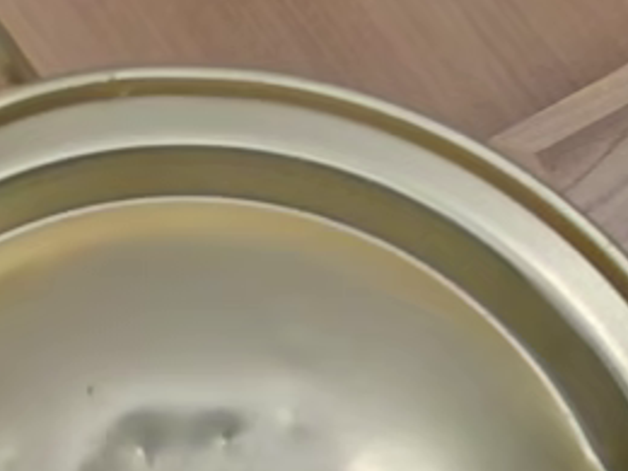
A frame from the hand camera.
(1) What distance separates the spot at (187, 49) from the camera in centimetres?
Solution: 23.9 cm
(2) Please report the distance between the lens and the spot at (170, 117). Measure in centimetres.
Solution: 14.5 cm
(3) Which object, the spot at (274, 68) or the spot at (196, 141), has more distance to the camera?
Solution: The spot at (274, 68)
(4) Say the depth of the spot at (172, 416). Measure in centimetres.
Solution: 13.0 cm
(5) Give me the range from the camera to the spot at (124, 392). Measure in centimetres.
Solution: 13.0 cm
